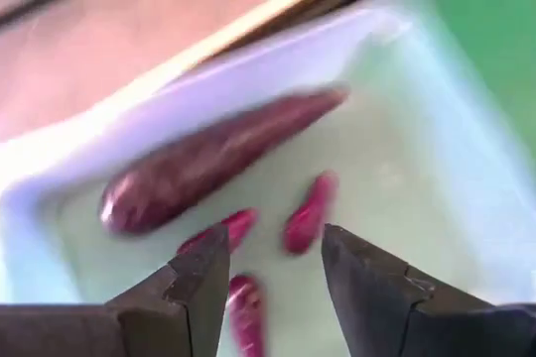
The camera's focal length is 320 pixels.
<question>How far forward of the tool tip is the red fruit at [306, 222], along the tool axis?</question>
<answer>0.086 meters</answer>
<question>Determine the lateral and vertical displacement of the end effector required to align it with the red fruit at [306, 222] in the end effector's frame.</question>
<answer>Right by 0.026 meters / down by 0.038 meters</answer>
